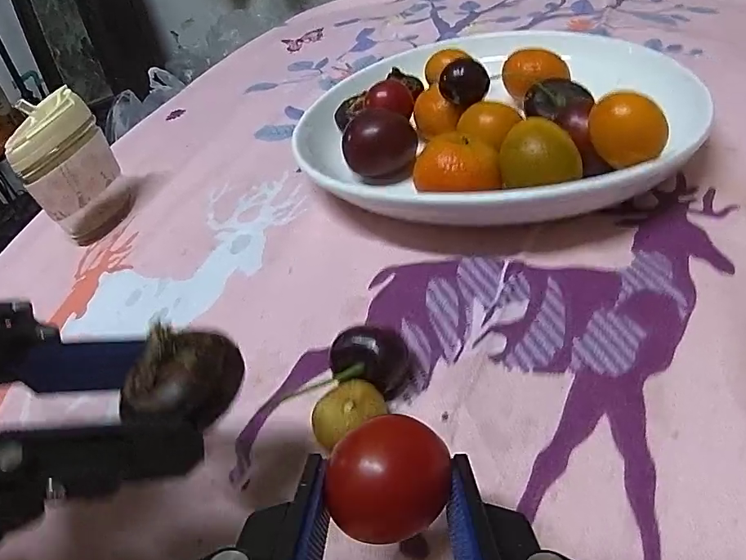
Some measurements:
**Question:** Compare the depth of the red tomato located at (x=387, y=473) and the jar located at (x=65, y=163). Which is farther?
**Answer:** jar

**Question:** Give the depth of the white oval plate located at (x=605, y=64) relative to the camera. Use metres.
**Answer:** 0.30

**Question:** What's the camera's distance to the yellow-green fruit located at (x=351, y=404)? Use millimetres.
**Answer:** 164

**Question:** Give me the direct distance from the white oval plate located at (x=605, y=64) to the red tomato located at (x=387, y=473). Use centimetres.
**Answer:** 33

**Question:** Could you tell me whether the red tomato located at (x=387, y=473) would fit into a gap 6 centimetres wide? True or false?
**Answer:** true

